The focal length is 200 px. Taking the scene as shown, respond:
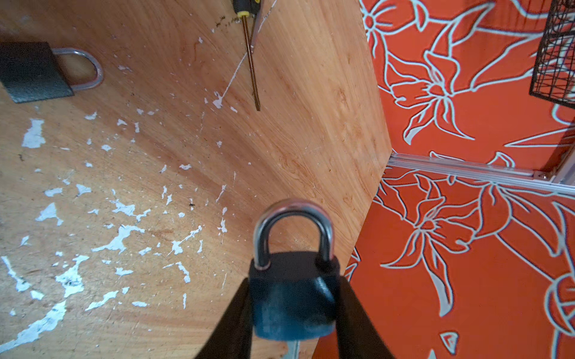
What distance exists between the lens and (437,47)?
427mm

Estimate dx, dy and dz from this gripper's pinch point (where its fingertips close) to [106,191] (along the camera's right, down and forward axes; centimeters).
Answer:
(-16.0, -3.5, 7.9)

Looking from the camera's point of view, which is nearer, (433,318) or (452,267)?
(433,318)

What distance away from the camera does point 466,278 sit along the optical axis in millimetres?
510

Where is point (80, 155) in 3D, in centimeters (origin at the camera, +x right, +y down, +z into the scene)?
(-16.7, -1.3, 15.9)

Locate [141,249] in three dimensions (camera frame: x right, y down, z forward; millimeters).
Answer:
(-150, 71, 200)

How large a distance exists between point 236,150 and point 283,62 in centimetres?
14.0

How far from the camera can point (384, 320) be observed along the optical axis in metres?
0.55

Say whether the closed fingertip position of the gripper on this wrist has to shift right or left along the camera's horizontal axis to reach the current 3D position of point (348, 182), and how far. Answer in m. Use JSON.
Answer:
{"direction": "right", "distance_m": 0.142}

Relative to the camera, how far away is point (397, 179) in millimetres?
738

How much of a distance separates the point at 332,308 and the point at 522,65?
1.864 feet

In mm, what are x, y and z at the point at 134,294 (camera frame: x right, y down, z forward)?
(-158, 114, 201)

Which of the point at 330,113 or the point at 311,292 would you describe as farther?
the point at 330,113

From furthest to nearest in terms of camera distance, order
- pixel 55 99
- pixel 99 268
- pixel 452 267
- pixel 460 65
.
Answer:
1. pixel 452 267
2. pixel 460 65
3. pixel 99 268
4. pixel 55 99

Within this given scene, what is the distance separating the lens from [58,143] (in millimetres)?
149

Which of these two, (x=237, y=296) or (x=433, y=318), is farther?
(x=433, y=318)

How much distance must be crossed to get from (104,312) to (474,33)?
2.172 feet

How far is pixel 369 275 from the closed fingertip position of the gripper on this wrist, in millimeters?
630

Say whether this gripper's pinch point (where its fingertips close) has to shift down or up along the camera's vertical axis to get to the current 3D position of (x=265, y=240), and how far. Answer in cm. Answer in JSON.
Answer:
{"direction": "up", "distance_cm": 2.6}

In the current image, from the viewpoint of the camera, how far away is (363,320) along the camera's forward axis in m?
0.07

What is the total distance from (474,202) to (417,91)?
0.35 meters

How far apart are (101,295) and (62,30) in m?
0.20

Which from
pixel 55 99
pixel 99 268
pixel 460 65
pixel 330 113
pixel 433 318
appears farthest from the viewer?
pixel 433 318

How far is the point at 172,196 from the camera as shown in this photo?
0.21 meters

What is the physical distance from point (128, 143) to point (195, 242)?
12.3cm

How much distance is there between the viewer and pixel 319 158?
398 millimetres

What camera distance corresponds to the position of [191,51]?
203 millimetres
